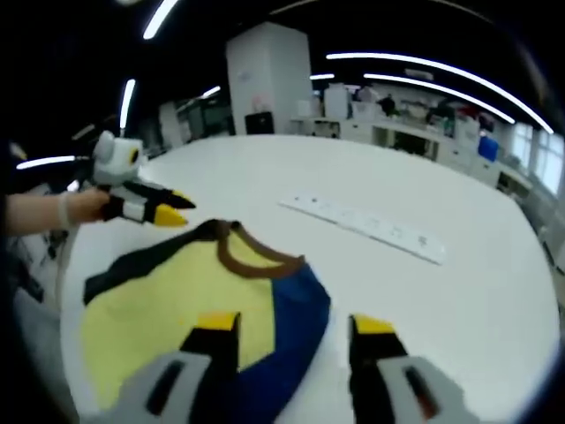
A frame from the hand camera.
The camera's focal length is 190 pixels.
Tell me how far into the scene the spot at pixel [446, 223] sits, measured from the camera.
Roughly 26.5 centimeters from the viewpoint.

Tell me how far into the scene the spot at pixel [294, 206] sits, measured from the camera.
Roughly 34.1 centimeters from the viewpoint.

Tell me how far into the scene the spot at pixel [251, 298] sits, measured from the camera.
Roughly 18.7 centimeters from the viewpoint.

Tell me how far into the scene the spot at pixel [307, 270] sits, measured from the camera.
Roughly 20.5 centimeters from the viewpoint.

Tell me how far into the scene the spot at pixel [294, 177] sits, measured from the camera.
Roughly 45.2 centimeters from the viewpoint.

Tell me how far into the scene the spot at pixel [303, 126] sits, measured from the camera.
Roughly 253.3 centimeters from the viewpoint.

